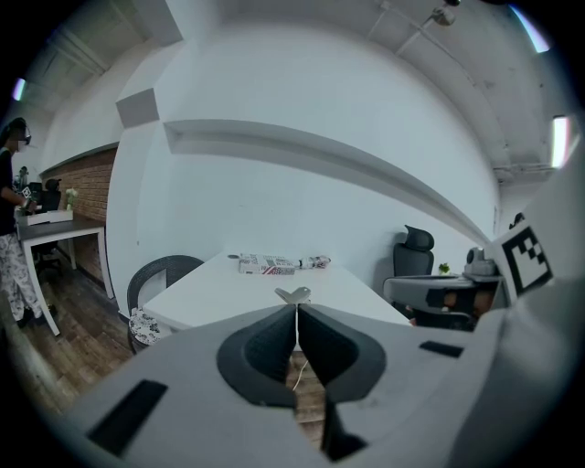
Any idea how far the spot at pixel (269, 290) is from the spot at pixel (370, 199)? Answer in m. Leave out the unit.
0.875

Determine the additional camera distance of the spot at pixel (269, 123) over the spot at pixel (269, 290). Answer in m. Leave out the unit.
0.121

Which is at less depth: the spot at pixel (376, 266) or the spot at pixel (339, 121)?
spot at pixel (339, 121)

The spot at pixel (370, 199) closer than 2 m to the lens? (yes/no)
yes

